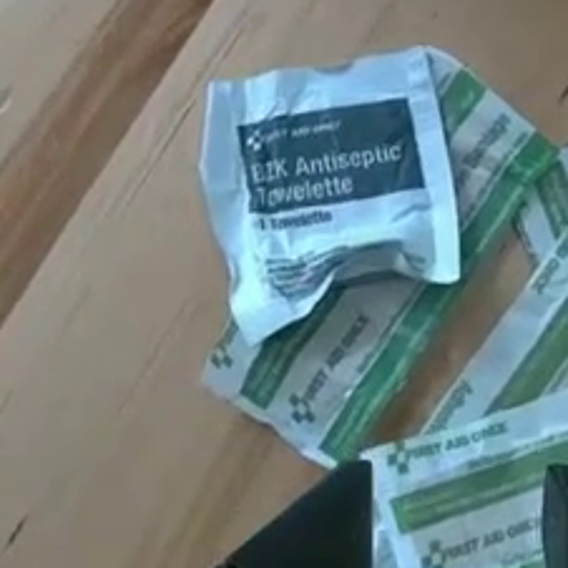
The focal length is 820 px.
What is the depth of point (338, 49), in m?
0.17
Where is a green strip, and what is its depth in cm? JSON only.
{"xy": [468, 493], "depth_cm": 16.0}
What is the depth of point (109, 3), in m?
0.17
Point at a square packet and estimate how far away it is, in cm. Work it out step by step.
Pixel: (322, 167)
Opposite edges: (210, 217), (450, 172)
Size in pixels = sqrt((450 - 210)^2 + (217 - 172)^2) = 244 px
Actual size ≈ 4.9 cm
Distance from the camera = focal length * actual size / size in pixels = 820 * 4.9 / 244 = 16.5 cm
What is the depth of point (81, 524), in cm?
15.6
